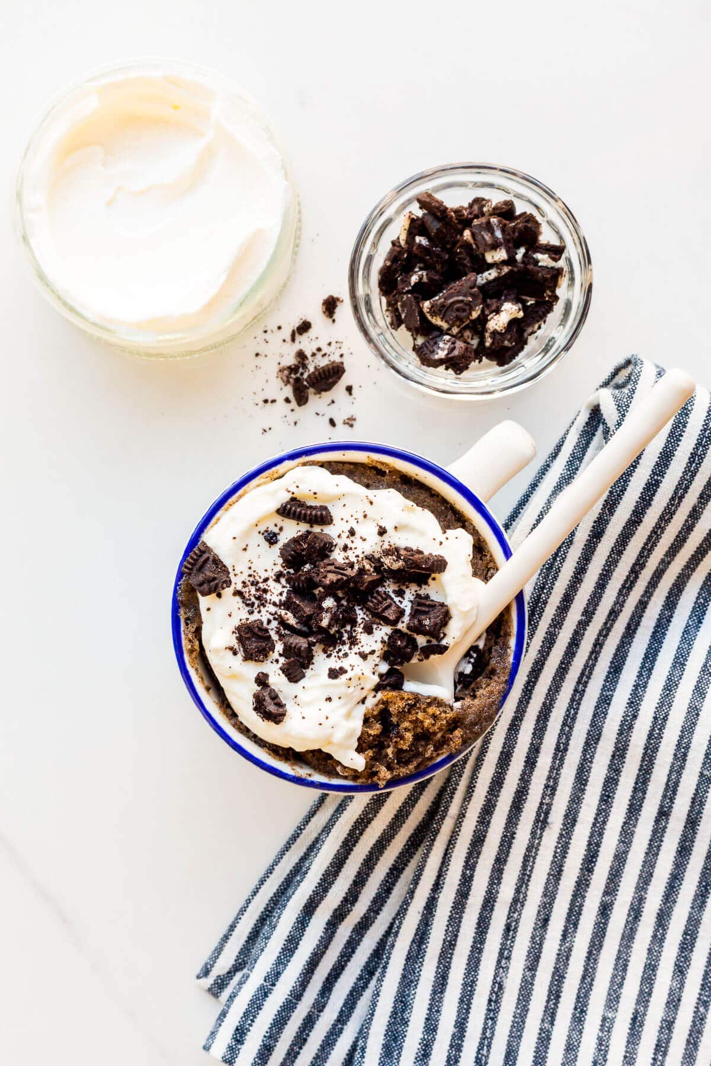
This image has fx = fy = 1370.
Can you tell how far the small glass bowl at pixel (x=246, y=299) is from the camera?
0.400 m.
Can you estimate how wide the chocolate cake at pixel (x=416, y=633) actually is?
0.085 m.
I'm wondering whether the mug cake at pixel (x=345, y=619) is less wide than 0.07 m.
No.
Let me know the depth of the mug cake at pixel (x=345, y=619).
0.346 m.
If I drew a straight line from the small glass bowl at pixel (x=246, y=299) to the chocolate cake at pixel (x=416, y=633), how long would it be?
0.119 m.
